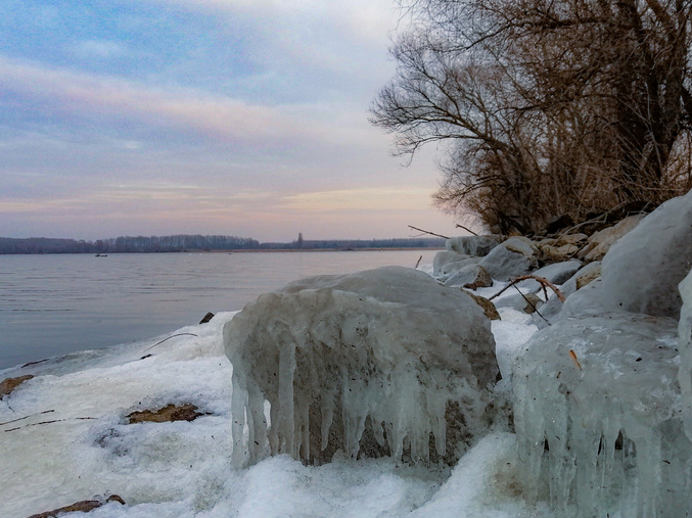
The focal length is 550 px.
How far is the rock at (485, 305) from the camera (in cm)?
490.6
